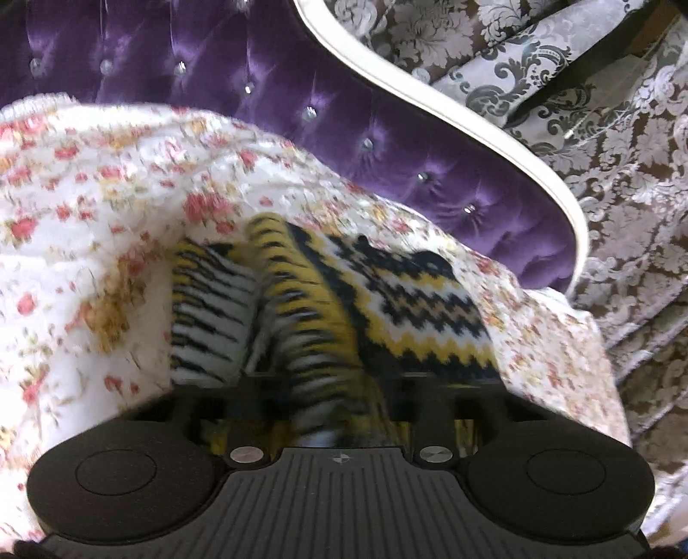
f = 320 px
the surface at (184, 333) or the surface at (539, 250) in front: the surface at (184, 333)
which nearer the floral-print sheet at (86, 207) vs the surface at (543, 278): the floral-print sheet at (86, 207)
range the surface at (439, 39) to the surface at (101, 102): 47.1cm
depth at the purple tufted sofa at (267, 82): 34.5cm
